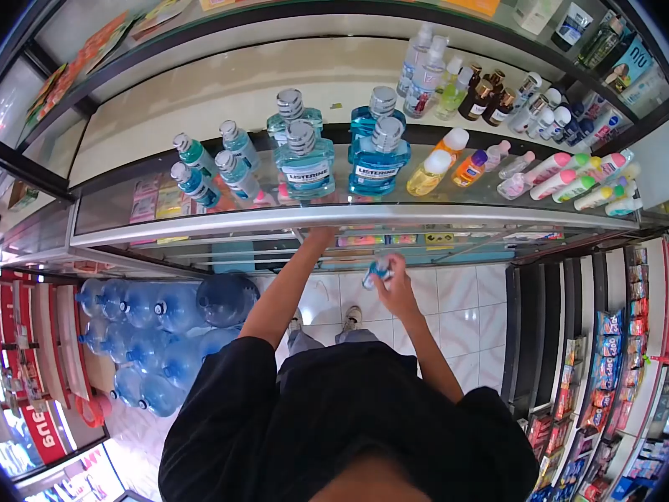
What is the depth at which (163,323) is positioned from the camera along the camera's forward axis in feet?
3.40

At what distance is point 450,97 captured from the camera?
1.094ft

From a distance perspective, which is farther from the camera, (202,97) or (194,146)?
(202,97)

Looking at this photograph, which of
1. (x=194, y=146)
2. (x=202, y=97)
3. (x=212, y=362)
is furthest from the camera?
(x=202, y=97)

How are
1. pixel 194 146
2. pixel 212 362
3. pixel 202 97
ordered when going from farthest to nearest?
pixel 202 97 > pixel 194 146 > pixel 212 362

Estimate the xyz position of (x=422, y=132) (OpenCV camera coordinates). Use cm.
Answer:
(17.6, -23.7, 45.1)

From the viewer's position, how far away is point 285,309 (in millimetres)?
414

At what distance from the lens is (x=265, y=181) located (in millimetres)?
623

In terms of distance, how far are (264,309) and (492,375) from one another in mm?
1635

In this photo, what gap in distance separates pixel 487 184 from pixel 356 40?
16.99 inches

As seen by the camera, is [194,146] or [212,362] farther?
[194,146]

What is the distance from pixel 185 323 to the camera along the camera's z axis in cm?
105.5

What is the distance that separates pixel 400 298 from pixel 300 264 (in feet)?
0.70

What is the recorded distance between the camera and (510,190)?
391 mm

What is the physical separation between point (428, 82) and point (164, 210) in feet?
2.40

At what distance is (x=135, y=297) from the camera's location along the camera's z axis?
43.15 inches

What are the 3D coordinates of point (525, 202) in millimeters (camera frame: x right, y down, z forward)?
(414, -109, 438)

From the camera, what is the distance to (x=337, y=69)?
1.323 feet

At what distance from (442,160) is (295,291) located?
1.031 feet

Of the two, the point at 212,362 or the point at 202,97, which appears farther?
the point at 202,97

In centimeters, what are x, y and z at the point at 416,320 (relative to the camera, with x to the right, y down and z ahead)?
(16.6, 14.0, 49.2)

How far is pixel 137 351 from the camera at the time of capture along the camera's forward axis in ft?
3.13

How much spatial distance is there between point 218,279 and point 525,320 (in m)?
1.71
